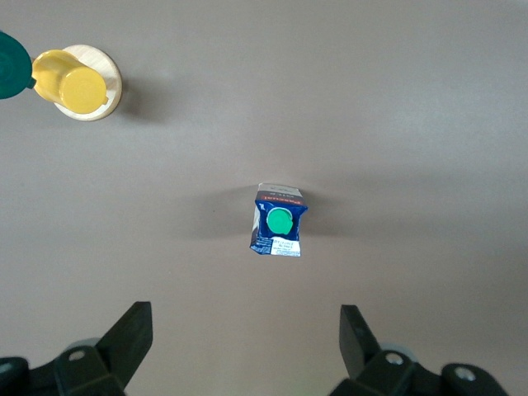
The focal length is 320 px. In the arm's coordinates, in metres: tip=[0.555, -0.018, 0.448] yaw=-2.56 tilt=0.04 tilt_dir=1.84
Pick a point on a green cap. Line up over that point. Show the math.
Green cap: at (279, 219)
Going straight down, the gripper lands at: (261, 223)
Gap right in the picture ≈ 0.024 m
Gap up in the picture ≈ 0.008 m
Picture right, in the arm's axes = (cos(yaw), sin(yaw)) = (cos(-2.56), sin(-2.56)) = (-0.836, -0.549)
Picture up, in the arm's axes = (-sin(yaw), cos(yaw)) = (0.549, -0.836)
Move = gap right × picture right + gap up × picture up = 0.024 × (-0.836, -0.549) + 0.008 × (0.549, -0.836) = (-0.016, -0.020) m
New position = tip + move = (0.555, -0.018) + (-0.016, -0.020) = (0.539, -0.038) m
Length of the move = √((-0.016)² + (-0.020)²) = 0.026 m
Lined up to begin with (within 0.02 m)? 0.026 ≥ 0.02, so no
